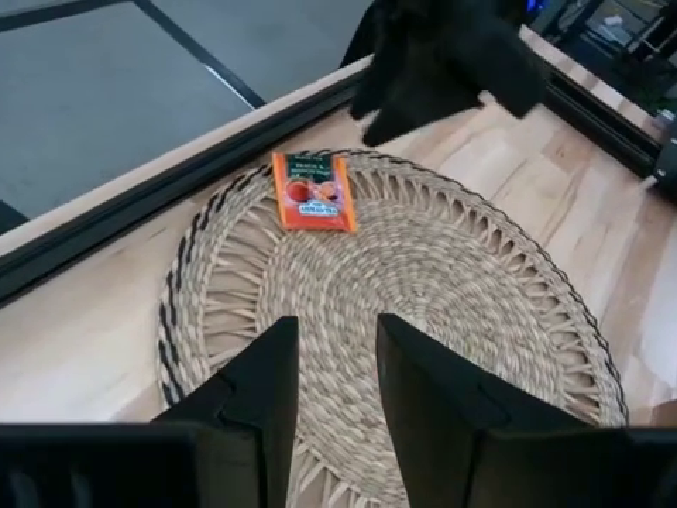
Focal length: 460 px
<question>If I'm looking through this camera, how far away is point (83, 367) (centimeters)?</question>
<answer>Approximately 25.4 cm.</answer>
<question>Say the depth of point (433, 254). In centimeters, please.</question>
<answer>Somewhere near 40.6 cm.</answer>
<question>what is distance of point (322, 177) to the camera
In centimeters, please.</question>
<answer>Its depth is about 39.9 cm.</answer>
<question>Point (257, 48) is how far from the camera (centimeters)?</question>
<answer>Roughly 199.3 cm from the viewpoint.</answer>
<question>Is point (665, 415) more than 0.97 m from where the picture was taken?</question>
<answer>no</answer>
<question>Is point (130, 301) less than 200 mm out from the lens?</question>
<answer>no</answer>
